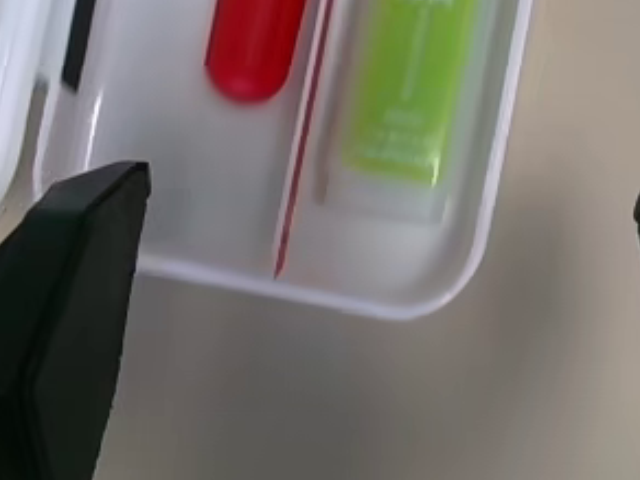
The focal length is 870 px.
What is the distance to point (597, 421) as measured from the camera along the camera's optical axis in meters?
0.167

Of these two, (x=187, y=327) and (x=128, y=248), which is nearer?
(x=128, y=248)

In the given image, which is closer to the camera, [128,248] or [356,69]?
[128,248]

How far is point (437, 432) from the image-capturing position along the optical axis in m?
0.170

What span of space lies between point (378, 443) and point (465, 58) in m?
0.076

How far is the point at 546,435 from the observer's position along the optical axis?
0.551ft

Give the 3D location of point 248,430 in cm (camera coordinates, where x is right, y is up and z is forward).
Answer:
(-1.4, -3.7, 17.2)

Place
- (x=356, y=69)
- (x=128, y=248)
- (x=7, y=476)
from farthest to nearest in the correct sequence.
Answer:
(x=356, y=69) → (x=128, y=248) → (x=7, y=476)

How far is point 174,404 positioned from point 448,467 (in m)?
0.055

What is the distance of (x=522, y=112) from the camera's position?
0.170m

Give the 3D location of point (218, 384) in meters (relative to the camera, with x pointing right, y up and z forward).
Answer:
(-0.020, -0.028, 0.173)

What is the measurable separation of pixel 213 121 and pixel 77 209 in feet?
0.227

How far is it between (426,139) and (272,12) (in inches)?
1.46

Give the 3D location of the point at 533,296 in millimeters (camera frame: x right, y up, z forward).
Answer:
(41, -11, 169)

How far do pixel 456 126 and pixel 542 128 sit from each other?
0.020m

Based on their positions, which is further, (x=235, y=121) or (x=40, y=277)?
(x=235, y=121)

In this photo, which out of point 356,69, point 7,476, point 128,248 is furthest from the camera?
point 356,69

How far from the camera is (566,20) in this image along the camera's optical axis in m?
0.169

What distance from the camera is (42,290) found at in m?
0.090

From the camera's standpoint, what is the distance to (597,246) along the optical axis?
0.551ft

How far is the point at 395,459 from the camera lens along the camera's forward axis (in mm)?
170

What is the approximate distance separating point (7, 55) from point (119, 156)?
0.091 ft

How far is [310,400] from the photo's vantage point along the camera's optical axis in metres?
0.171
